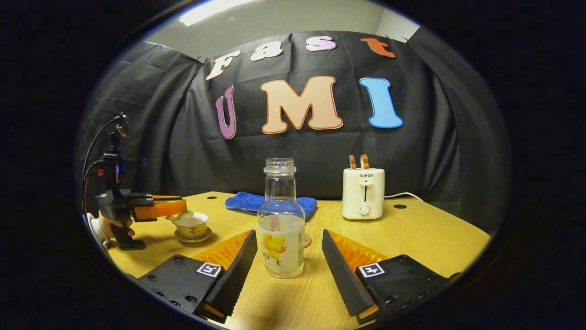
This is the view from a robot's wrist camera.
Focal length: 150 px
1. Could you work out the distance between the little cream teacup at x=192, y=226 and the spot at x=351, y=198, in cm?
40.2 cm.
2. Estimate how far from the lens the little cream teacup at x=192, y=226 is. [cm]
22.6 cm.
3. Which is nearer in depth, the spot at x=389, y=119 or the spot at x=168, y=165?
The spot at x=389, y=119.
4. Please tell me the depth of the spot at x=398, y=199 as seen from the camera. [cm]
51.4 cm.
